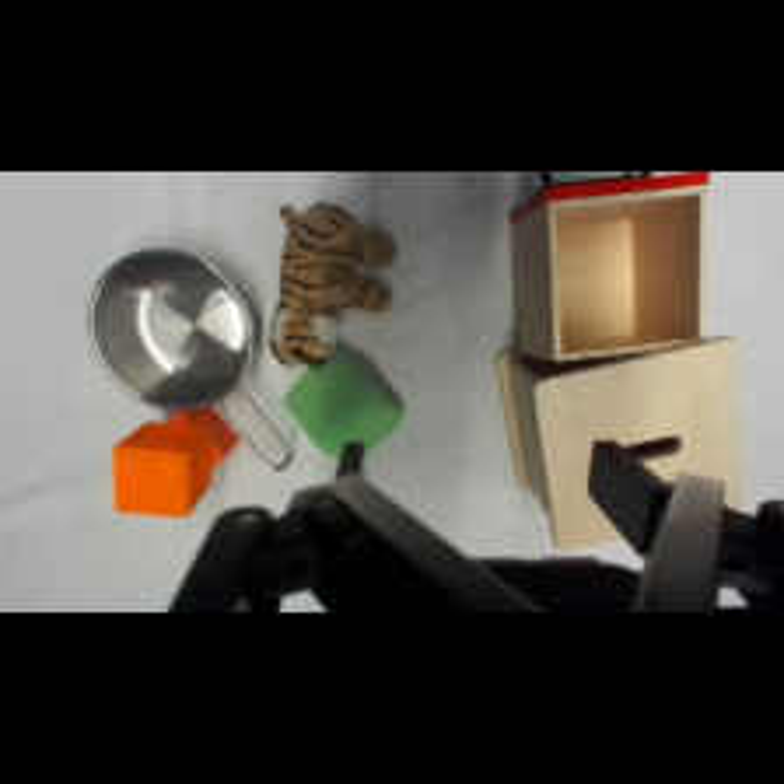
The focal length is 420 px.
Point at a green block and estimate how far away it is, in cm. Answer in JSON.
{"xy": [341, 400], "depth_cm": 38.5}
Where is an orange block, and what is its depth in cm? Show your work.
Position in the image: (166, 470)
Endpoints: (162, 425), (162, 516)
Size in pixels = 516 − 425 = 91 px
Physical size ≈ 7.5 cm
Distance = focal length × physical size ÷ size in pixels = 420 × 7.5 ÷ 91 = 34.6 cm
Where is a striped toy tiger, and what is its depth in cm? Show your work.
Position in the image: (327, 271)
Endpoints: (327, 360), (340, 206)
Size in pixels = √((340 − 327)² + (360 − 206)²) = 155 px
Physical size ≈ 12.2 cm
Distance = focal length × physical size ÷ size in pixels = 420 × 12.2 ÷ 155 = 33.1 cm
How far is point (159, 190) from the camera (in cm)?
36.6
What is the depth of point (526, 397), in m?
0.355
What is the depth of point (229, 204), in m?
0.371
